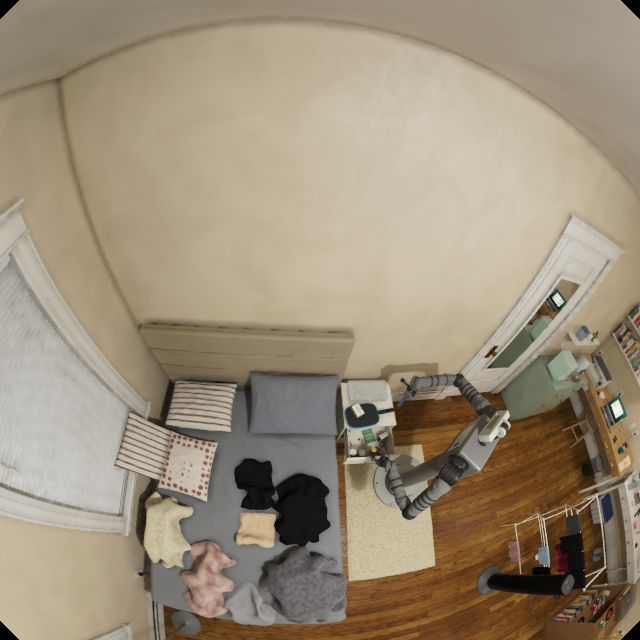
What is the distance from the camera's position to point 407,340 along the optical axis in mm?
1866

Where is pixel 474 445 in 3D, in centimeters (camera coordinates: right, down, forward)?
(80.9, 65.7, 111.5)

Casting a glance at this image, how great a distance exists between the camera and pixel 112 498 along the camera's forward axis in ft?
3.491

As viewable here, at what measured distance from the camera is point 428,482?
208.5 centimetres

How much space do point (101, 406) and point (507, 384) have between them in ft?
13.311

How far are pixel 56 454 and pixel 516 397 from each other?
4.132 m

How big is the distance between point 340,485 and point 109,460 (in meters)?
1.871

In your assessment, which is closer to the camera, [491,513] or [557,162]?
[557,162]

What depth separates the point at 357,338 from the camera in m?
1.820

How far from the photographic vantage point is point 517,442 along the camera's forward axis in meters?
2.352

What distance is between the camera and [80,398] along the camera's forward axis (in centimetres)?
98.9

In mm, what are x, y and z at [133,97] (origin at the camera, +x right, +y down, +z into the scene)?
(-752, -897, 601)

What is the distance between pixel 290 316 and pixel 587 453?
469.3 cm

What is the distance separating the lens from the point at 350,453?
1864 mm

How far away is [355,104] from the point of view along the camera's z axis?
75.4 cm

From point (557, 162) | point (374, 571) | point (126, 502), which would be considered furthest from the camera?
point (374, 571)

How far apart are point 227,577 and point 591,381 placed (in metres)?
4.422

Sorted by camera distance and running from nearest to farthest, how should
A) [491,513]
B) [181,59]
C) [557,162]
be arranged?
1. [181,59]
2. [557,162]
3. [491,513]

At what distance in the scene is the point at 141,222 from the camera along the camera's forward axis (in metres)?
1.056

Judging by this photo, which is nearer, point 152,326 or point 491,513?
point 152,326

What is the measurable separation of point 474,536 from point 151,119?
379.9cm

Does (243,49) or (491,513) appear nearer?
(243,49)

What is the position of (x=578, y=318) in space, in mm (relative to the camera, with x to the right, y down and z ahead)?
(2644, -15, 1788)
